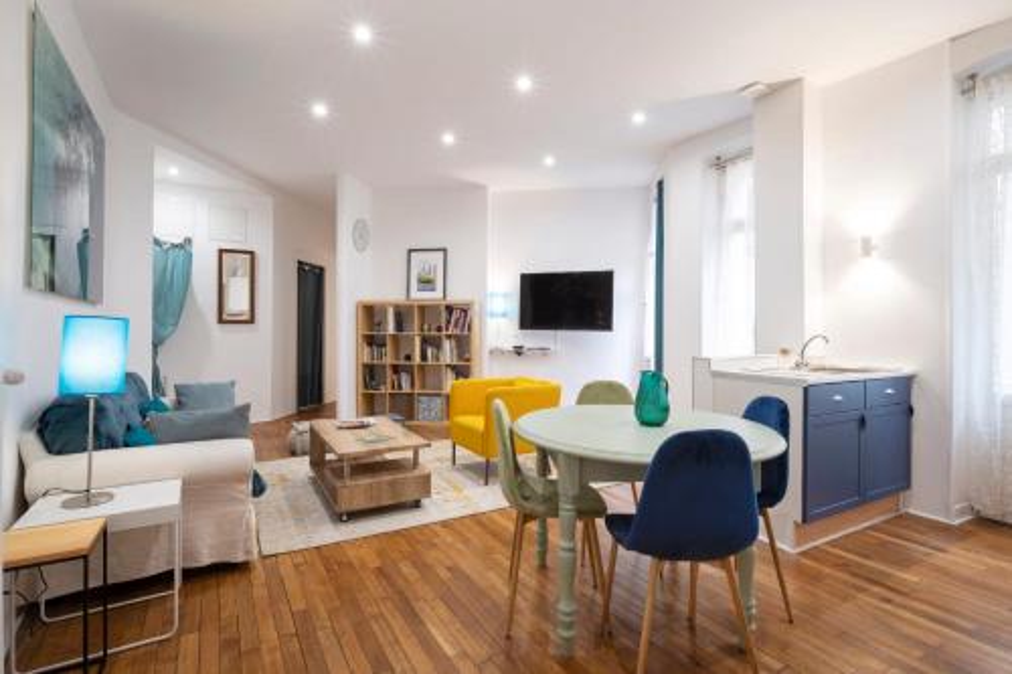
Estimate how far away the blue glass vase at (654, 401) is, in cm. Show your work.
Opposite edges: (652, 369), (652, 427)
Physical span ≈ 23.7 cm
Span in pixels = 427 − 369 = 58 px
Focal length ≈ 490 px
Depth = focal length × physical span / span in pixels = 490 × 23.7 / 58 = 200.2 cm
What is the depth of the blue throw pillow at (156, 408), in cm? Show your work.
Opposite edges: (141, 414), (170, 405)
Physical span ≈ 21.6 cm
Span in pixels = √((170 − 141)² + (414 − 405)²) = 30 px
Depth = focal length × physical span / span in pixels = 490 × 21.6 / 30 = 352.8 cm
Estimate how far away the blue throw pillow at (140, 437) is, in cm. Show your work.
Opposite edges: (124, 438), (155, 438)
Physical span ≈ 15.8 cm
Span in pixels = 155 − 124 = 31 px
Depth = focal length × physical span / span in pixels = 490 × 15.8 / 31 = 249.7 cm
